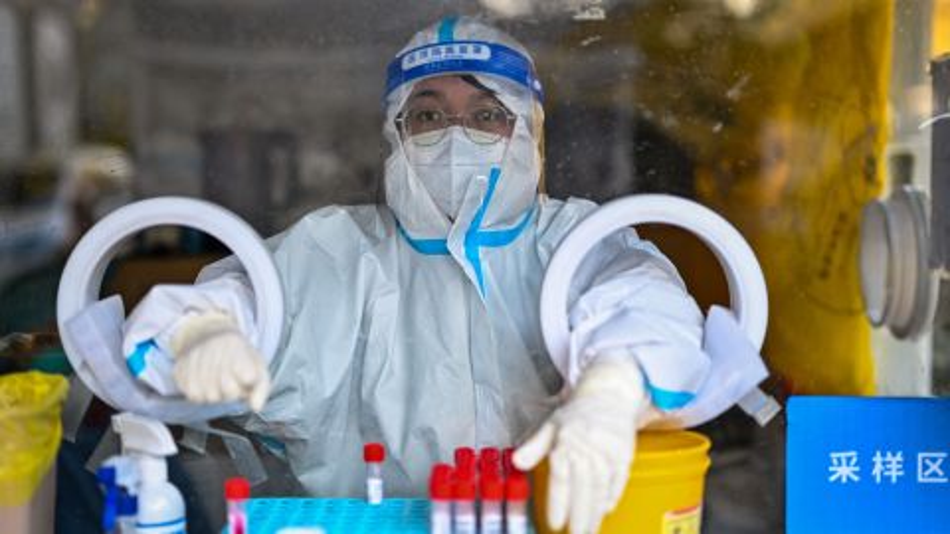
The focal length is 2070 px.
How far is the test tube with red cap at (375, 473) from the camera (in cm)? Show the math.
Opposite edges: (374, 442), (374, 504)
Physical span ≈ 6.3 cm
Apparent span = 504 - 442 = 62 px
Depth = focal length * physical span / apparent span = 2070 * 6.3 / 62 = 210.3 cm
